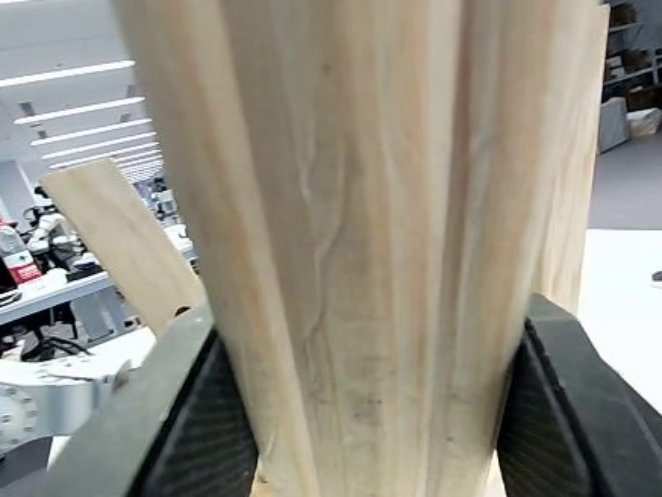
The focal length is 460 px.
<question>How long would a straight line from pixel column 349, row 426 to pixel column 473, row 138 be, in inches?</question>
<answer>1.8 inches</answer>
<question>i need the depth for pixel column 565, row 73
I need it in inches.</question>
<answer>2.0 inches</answer>
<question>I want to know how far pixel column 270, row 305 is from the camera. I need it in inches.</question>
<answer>2.4 inches</answer>
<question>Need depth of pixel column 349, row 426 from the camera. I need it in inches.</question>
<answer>2.7 inches</answer>
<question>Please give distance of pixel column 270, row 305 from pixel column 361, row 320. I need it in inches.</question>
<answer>0.5 inches</answer>
